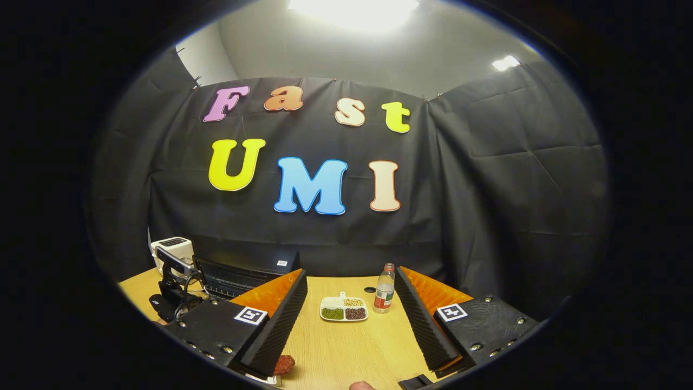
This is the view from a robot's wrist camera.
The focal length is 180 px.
Prompt: If I'm looking through this camera, how far away is point [242, 259]? In cm, please.
Response: 43.8 cm

Prompt: How far is point [376, 138] beyond point [240, 164] as seen from the camera? In cm, please.
Response: 15.0 cm

Prompt: What depth does the camera see point [458, 285] at? In cm, please.
Response: 65.2 cm

Prompt: Figure out whether point [322, 123] or point [366, 294] is nearer the camera.
Response: point [366, 294]

Prompt: i need the depth for point [405, 137]
In cm, please.
Response: 94.2 cm

Prompt: What's the distance between point [242, 259] and point [376, 138]? In cm, please.
Response: 88.9 cm

